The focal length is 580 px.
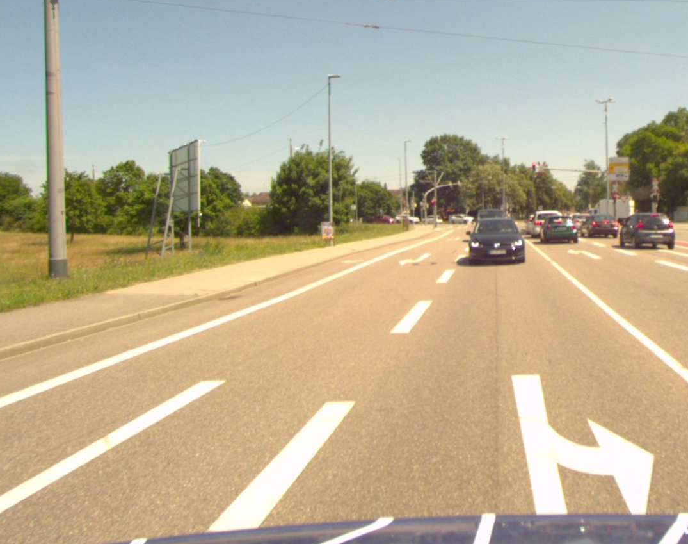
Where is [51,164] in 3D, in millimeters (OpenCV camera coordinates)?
(-6685, -2657, 16091)

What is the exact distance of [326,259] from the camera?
2253 cm

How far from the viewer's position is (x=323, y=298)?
1346 centimetres

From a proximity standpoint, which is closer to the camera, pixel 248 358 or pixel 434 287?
pixel 248 358

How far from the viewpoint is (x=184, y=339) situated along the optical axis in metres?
9.71

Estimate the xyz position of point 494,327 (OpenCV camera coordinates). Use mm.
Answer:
(2296, 832, 8540)

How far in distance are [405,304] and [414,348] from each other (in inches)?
158

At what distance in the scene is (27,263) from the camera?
52.3m

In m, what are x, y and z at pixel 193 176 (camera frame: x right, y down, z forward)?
(-8.16, -5.67, 36.92)

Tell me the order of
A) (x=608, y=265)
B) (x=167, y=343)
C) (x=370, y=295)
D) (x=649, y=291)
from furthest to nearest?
(x=608, y=265) > (x=370, y=295) > (x=649, y=291) > (x=167, y=343)

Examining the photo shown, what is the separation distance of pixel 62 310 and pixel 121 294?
2.01 m

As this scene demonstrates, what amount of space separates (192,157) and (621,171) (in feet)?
115

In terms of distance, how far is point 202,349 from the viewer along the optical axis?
28.8ft

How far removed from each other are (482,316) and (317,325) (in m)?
2.70

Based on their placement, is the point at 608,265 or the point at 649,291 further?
the point at 608,265

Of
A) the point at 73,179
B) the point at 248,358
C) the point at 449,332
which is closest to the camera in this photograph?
the point at 248,358

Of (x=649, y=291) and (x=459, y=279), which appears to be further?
(x=459, y=279)

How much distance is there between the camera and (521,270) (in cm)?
1648

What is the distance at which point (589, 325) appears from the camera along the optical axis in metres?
8.01

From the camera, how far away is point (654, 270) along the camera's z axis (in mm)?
13945

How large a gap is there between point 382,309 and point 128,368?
4569mm

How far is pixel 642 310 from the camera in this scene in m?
8.77

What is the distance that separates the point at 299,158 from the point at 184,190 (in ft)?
116
